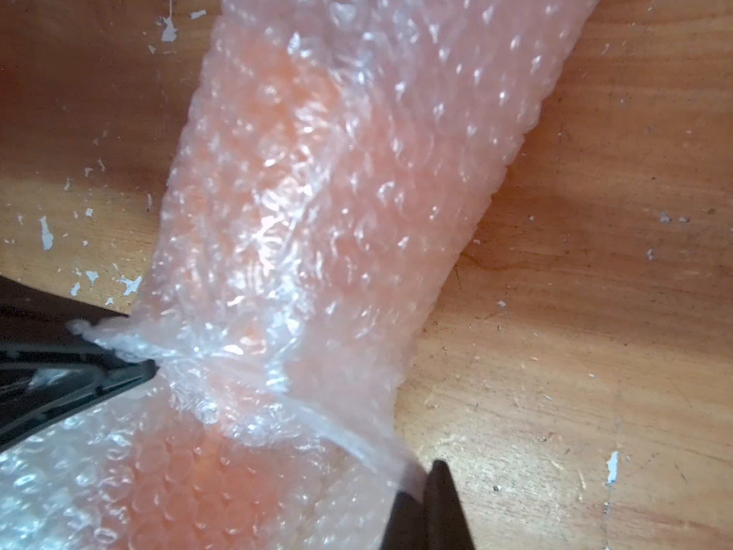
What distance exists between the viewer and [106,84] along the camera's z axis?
0.258 metres

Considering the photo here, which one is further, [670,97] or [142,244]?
[142,244]

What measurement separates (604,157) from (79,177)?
0.284 meters

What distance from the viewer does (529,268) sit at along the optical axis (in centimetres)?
16.6

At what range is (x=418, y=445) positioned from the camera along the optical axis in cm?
19.0

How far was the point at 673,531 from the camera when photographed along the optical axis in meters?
0.149

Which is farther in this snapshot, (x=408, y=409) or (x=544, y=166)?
(x=408, y=409)

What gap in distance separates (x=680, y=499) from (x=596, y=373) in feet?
0.174

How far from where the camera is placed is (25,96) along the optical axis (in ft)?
0.933

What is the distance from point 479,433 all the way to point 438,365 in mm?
32

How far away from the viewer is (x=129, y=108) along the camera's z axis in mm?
251

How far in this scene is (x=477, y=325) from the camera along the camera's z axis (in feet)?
0.578

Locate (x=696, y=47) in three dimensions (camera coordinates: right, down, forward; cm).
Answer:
(12.6, -8.1, 13.7)

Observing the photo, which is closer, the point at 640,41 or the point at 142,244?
the point at 640,41

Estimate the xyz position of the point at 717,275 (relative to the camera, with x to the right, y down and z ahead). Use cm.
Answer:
(13.3, 0.0, 13.8)

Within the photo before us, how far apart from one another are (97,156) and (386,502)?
9.35 inches

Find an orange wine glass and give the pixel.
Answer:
(182, 517)

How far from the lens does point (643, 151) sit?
146mm
